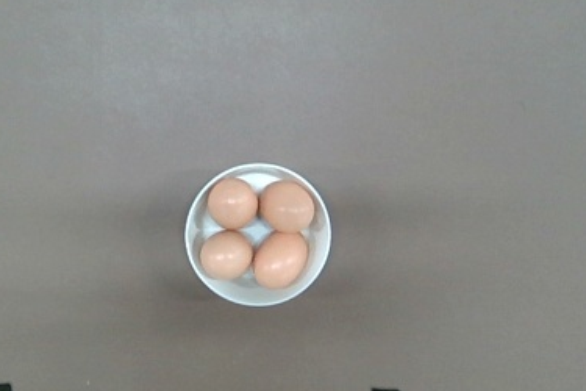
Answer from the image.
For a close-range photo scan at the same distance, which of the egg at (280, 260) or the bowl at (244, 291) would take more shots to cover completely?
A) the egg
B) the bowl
B
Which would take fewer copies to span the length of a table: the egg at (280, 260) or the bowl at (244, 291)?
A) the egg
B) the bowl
B
